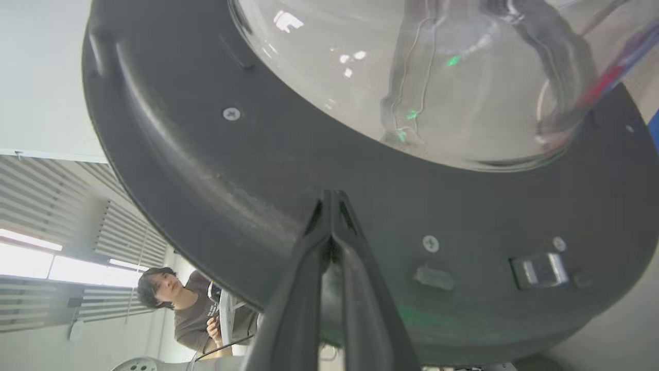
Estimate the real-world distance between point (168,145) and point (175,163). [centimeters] about 1.0 cm
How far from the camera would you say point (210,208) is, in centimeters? about 12.6 cm
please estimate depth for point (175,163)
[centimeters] about 13.1 cm
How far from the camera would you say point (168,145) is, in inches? about 5.2 in
